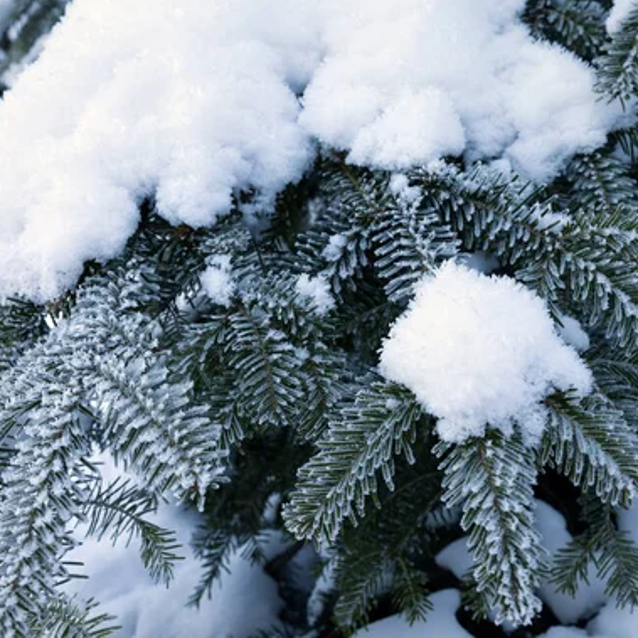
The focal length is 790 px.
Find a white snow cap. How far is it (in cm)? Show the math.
Position in the image: (480, 354)
Edge pixels: (398, 319), (584, 393)
Span in the image = √((584 − 398)² + (393 − 319)²) = 200 px
Physical span ≈ 12.0 cm
Distance = focal length × physical span / span in the image = 790 × 12.0 / 200 = 47.4 cm
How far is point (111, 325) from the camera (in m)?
0.514
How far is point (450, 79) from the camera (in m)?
0.610
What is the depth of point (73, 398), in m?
0.482
